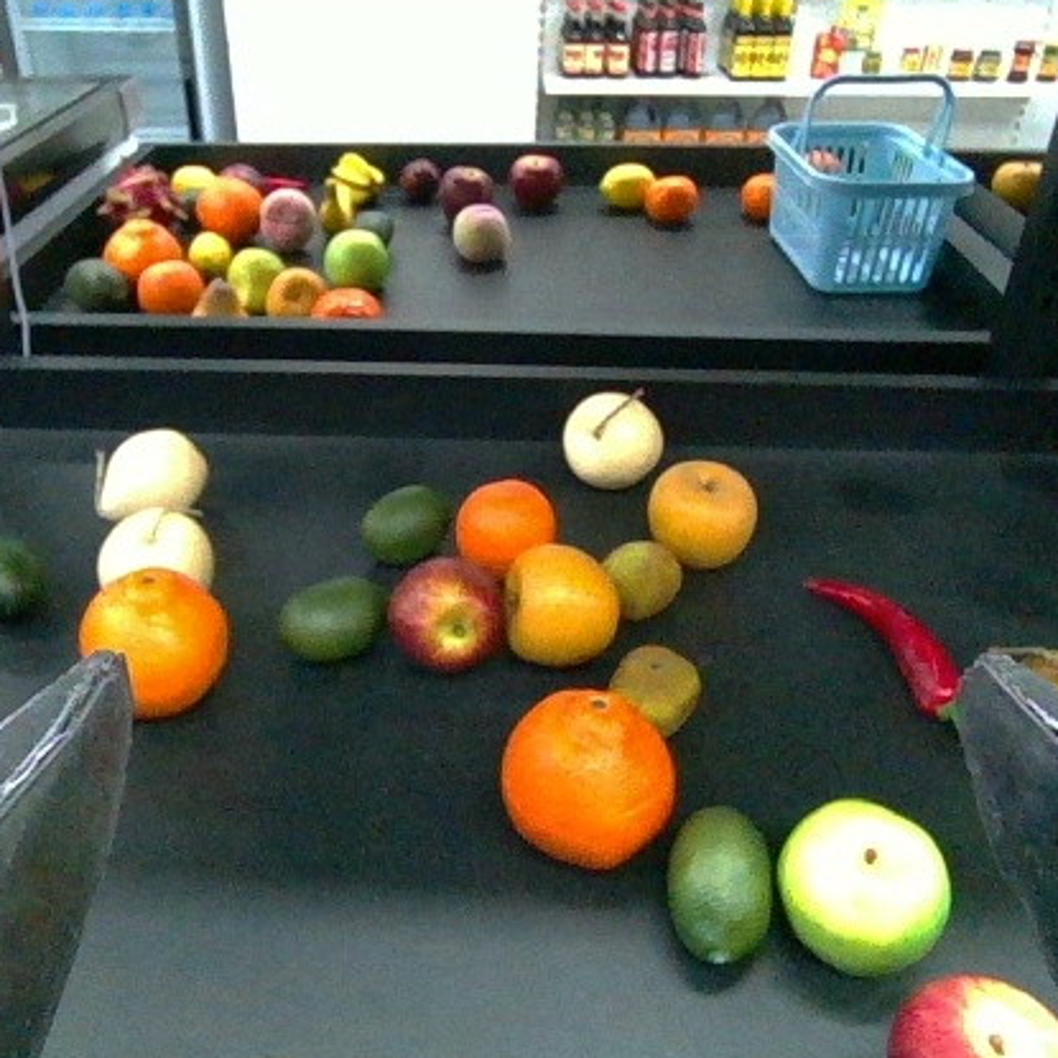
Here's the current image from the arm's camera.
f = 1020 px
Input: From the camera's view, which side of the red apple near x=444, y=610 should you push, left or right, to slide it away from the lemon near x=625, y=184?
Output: right
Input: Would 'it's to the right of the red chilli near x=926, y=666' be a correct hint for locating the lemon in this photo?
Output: no
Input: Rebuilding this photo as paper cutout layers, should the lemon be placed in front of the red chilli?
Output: no
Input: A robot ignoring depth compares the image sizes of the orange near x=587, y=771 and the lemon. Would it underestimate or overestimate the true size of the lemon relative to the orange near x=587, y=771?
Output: underestimate
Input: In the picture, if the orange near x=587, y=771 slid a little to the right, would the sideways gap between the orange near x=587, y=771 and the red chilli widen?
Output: no
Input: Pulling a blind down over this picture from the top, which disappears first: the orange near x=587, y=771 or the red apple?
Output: the red apple
